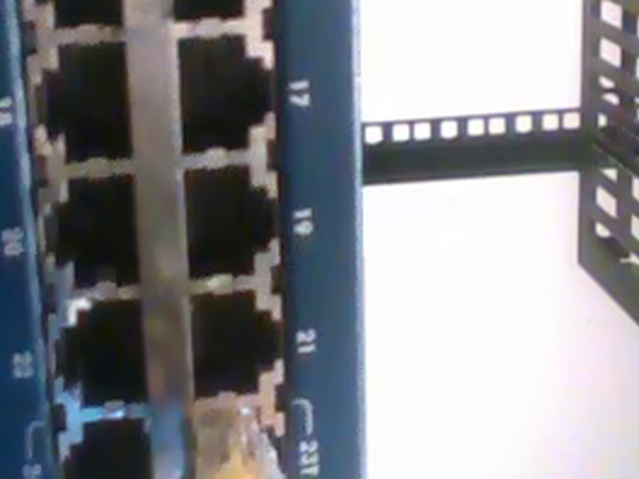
- In three-dimensional space, how far apart are the point at column 531, row 381 and the point at column 131, row 289? Measure in meters.
- approximately 2.78m
- Who is nearer to the camera, the point at column 357, row 322 or the point at column 531, row 381?
- the point at column 357, row 322
- What's the camera's distance to the point at column 632, row 354? Measure in meters.
- approximately 2.89m
